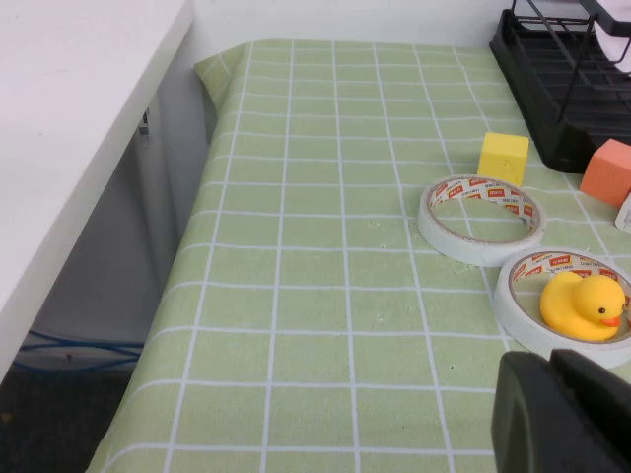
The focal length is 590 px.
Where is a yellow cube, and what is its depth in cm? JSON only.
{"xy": [503, 157], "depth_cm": 47.5}
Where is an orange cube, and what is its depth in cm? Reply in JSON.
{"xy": [610, 172], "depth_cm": 48.1}
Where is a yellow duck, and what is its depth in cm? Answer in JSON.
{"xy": [582, 308], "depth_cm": 36.2}
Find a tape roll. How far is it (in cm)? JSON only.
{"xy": [527, 315], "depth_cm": 36.9}
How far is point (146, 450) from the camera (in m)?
0.311
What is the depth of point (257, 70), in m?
0.669
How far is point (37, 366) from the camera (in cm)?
107.8
